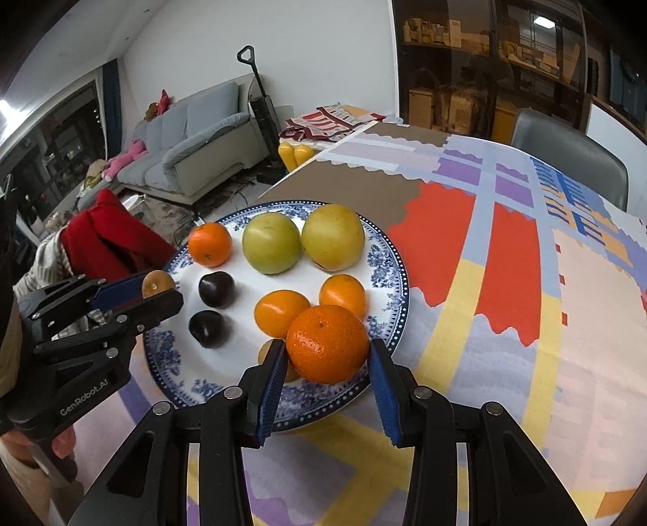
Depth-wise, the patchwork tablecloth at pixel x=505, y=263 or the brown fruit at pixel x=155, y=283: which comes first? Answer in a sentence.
I'd say the brown fruit.
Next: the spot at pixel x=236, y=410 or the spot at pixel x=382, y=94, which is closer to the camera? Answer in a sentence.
The spot at pixel x=236, y=410 is closest.
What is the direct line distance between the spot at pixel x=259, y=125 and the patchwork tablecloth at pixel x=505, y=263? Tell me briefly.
1810 millimetres or so.
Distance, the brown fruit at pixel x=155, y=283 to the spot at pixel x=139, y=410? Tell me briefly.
About 105 millimetres apart.
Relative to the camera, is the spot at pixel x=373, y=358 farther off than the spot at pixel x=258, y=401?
Yes
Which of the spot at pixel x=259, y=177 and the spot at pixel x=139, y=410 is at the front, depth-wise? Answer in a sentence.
The spot at pixel x=139, y=410 is closest.
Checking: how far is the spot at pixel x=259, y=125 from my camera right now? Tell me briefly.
1486 millimetres.
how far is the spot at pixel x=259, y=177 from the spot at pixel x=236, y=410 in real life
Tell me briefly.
Straight line: 2015 millimetres.
